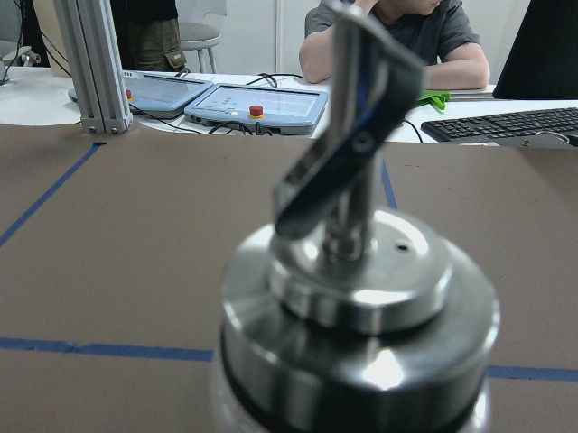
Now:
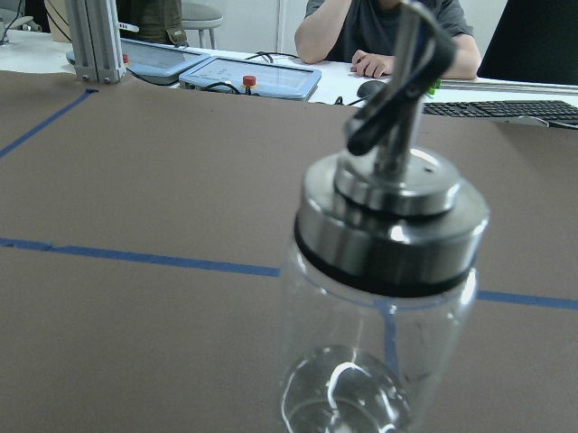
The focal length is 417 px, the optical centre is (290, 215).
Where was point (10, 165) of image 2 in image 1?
[22, 243]
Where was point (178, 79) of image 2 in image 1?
[183, 112]
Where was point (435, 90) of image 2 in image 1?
[445, 104]
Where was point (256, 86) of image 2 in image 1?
[263, 115]
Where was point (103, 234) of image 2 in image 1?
[127, 326]
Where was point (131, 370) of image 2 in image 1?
out of view
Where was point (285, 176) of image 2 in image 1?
hidden
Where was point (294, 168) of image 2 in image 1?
hidden
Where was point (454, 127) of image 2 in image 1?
[477, 158]
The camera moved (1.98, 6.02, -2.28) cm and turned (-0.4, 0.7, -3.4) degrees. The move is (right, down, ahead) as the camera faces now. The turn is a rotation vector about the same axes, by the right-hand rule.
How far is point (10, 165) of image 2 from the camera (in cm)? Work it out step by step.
Same point in image 1: (22, 243)
Lens distortion: small
Without the rotation = (22, 243) rotated by (0.4, -0.7, 3.4) degrees = (14, 224)
Disparity in y = 224 - 165 = 59 px
Pixels from centre = 224 - 215 = 9 px
Depth = (focal length * move down - pixels from centre * move ahead) / disparity = (417 * 6.02 - 9 * (-2.28)) / 59 = (2510.34 - (-20.52)) / 59 = 2530.86 / 59 = 42.9 cm
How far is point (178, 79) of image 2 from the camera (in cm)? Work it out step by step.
Same point in image 1: (183, 112)
Lens distortion: small
Without the rotation = (183, 112) rotated by (0.4, -0.7, 3.4) degrees = (184, 102)
Disparity in y = 102 - 79 = 23 px
Pixels from centre = 102 - 215 = -113 px
Depth = (focal length * move down - pixels from centre * move ahead) / disparity = (417 * 6.02 - (-113) * (-2.28)) / 23 = (2510.34 - 257.64) / 23 = 2252.7 / 23 = 97.9 cm
